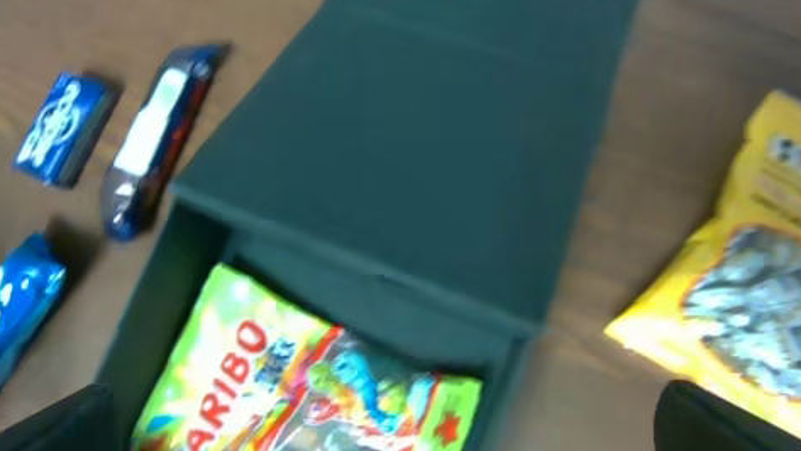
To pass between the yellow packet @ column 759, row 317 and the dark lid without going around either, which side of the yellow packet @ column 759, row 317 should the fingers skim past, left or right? Left
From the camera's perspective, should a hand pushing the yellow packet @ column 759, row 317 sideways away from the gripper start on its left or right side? Left
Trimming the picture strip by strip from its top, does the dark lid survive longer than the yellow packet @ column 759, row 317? No
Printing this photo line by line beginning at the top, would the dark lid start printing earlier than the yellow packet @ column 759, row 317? Yes
